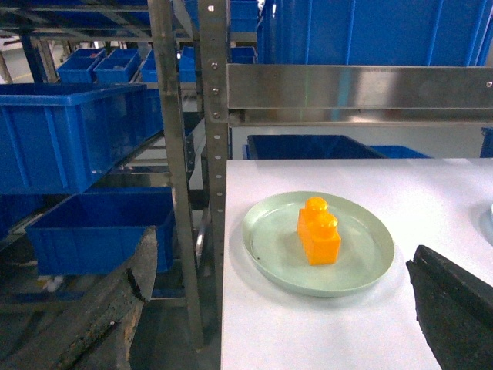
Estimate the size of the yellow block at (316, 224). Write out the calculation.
True size ≈ 7.6 cm
Edge pixels: (311, 197), (325, 264)
Apparent size = sqrt((325 - 311)^2 + (264 - 197)^2) = 68 px
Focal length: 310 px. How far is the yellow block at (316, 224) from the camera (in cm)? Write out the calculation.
Distance = focal length * true size / apparent size = 310 * 7.6 / 68 = 34.6 cm
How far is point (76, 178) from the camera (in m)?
0.54
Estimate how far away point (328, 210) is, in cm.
44.1
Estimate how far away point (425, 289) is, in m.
0.09
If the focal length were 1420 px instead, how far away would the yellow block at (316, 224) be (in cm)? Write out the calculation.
Distance = focal length * true size / apparent size = 1420 * 7.6 / 68 = 158.7 cm
